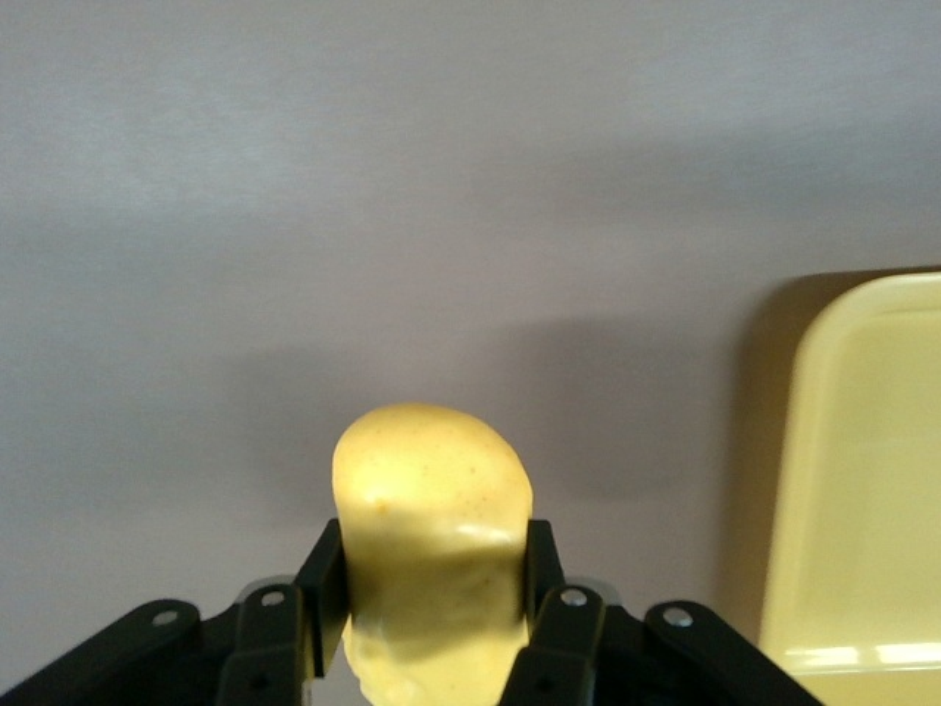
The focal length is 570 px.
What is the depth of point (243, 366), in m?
0.257
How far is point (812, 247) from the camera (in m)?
0.234
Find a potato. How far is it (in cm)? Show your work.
Location: (433, 530)
Endpoints: (344, 554), (525, 554)
Size in the image = 525 - 344 = 181 px
Physical size ≈ 4.4 cm
Depth = focal length × physical size / size in the image = 570 × 4.4 / 181 = 13.9 cm
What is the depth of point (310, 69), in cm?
21.7
